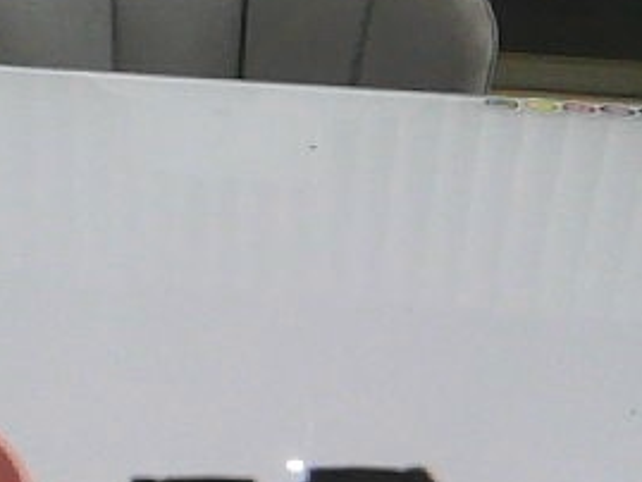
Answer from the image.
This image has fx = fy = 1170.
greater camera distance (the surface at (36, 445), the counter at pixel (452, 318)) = counter at pixel (452, 318)
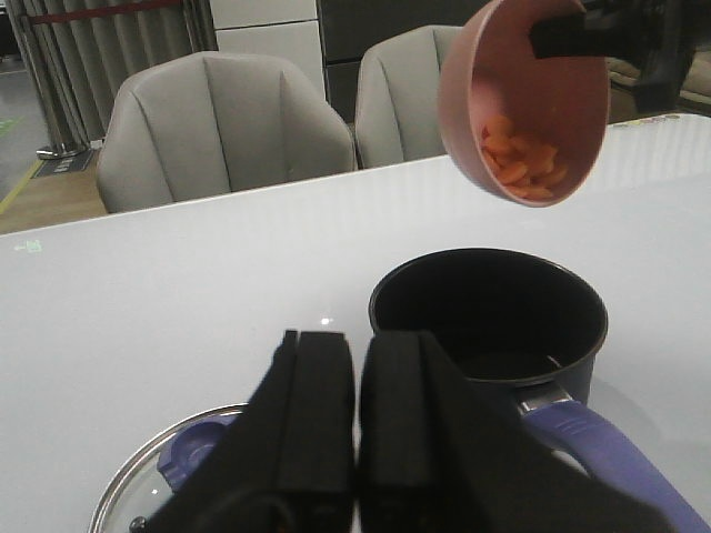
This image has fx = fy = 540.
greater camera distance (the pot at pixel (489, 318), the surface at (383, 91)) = surface at (383, 91)
